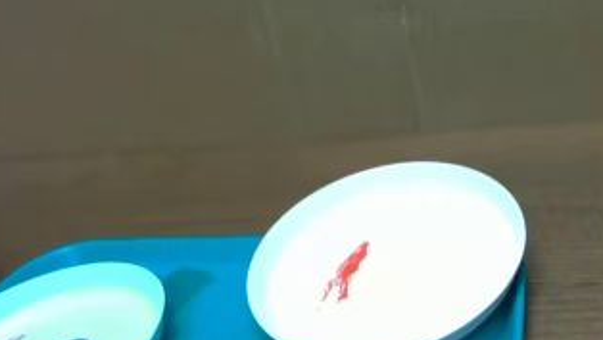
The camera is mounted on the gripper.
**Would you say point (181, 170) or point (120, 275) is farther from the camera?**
point (181, 170)

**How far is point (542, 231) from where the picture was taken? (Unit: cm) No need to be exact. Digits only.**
43

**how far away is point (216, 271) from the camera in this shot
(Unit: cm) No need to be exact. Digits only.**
50

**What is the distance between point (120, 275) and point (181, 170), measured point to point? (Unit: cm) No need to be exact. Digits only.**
24

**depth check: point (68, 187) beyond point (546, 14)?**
yep

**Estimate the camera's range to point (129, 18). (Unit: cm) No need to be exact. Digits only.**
73

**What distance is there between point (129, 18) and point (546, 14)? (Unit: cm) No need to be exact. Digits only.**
45

